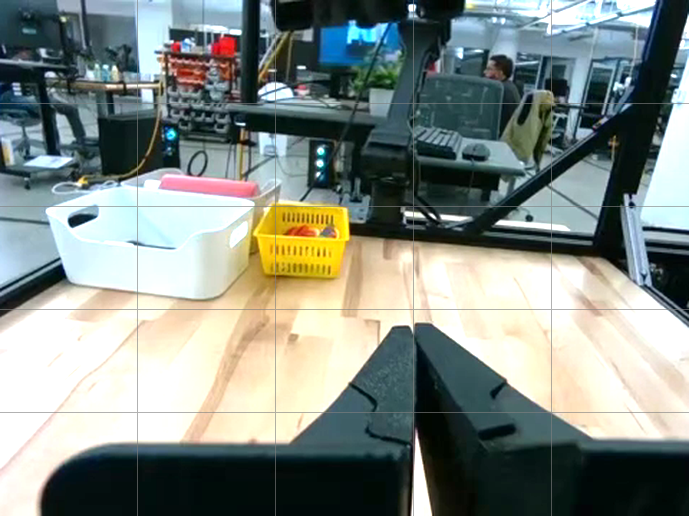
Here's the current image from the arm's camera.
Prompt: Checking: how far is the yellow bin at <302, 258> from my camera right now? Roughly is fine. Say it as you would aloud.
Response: five hundred seventy-two millimetres

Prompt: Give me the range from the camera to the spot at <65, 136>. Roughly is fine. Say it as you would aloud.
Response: three thousand nine hundred eight millimetres

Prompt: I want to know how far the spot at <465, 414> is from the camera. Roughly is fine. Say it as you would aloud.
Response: sixty-four millimetres

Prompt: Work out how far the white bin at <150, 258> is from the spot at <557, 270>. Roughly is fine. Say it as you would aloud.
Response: five hundred forty-four millimetres

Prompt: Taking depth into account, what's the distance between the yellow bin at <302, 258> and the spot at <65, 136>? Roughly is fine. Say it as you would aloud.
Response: four thousand one hundred thirty-five millimetres

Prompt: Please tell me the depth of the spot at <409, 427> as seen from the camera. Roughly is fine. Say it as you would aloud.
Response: sixty-two millimetres

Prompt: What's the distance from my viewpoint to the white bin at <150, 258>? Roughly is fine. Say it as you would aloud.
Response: four hundred ninety-four millimetres

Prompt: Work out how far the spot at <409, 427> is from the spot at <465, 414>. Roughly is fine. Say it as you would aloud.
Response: eight millimetres

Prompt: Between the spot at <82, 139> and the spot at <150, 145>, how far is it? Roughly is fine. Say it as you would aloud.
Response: six hundred two millimetres

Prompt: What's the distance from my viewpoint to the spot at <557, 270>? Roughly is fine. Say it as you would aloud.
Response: six hundred sixty-seven millimetres

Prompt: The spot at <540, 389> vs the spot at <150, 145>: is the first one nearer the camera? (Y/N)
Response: Y

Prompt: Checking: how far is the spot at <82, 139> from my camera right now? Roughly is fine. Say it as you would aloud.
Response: three thousand eight hundred thirty-four millimetres

